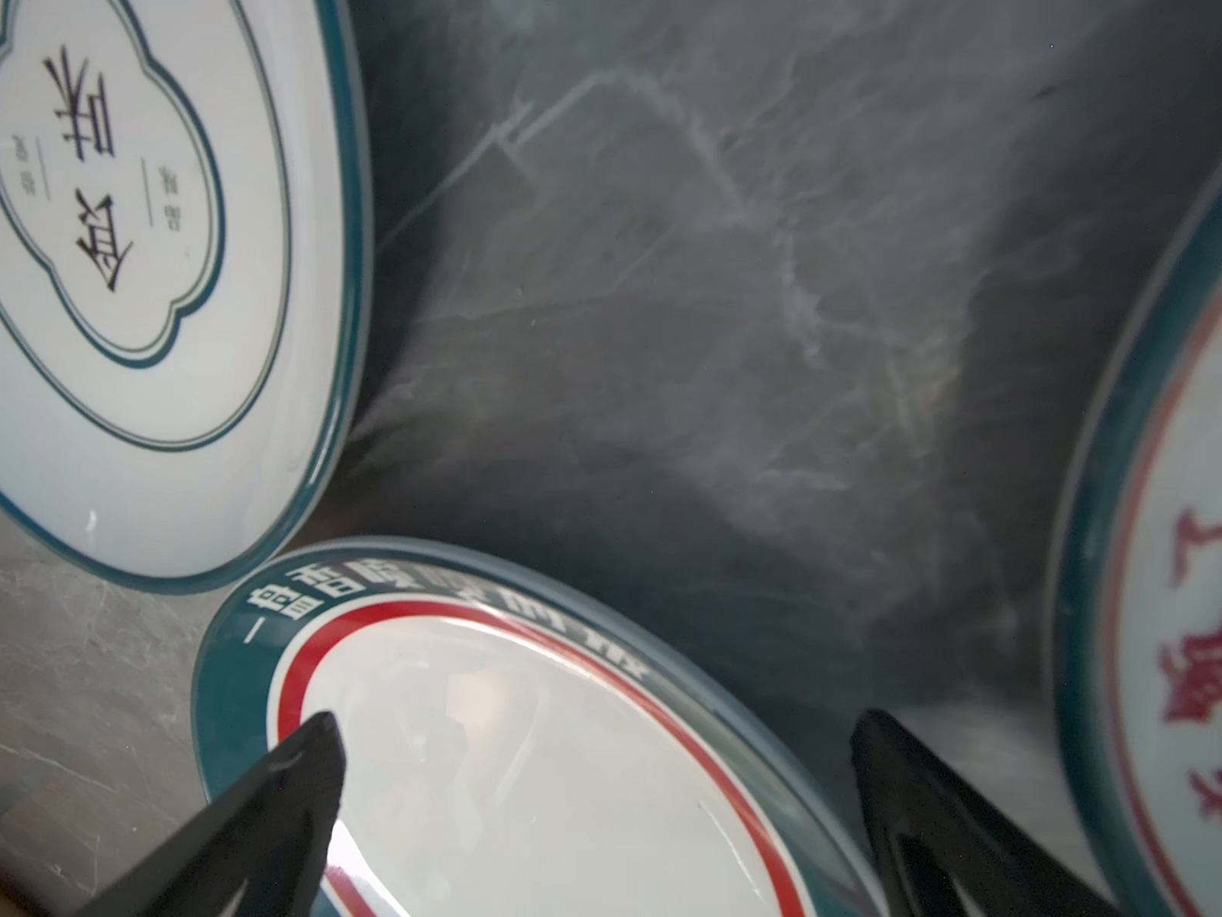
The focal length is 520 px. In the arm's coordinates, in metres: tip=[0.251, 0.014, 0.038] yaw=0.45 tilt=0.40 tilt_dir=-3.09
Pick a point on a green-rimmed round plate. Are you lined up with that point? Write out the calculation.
Green-rimmed round plate: pixel (560, 778)
Going straight down, the gripper lands at: (615, 682)
Offset right in the image ~ -0.016 m
Offset up in the image ~ -0.036 m
Image right, in the arm's axes = (cos(yaw), sin(yaw)) = (cos(0.45), sin(0.45)) = (0.900, 0.435)
Image up, in the arm's axes = (-sin(yaw), cos(yaw)) = (-0.435, 0.900)
Move = offset right * image right + offset up * image up = -0.016 * (0.900, 0.435) + (-0.036) * (-0.435, 0.900) = (0.001, -0.039) m
Goal = tip + move = (0.251, 0.014) + (0.001, -0.039) = (0.252, -0.025) m
Distance to move = sqrt(0.001**2 + (-0.039)**2) = 0.039 m
Lined up (within 0.02 m)? 0.039 >= 0.02, so no
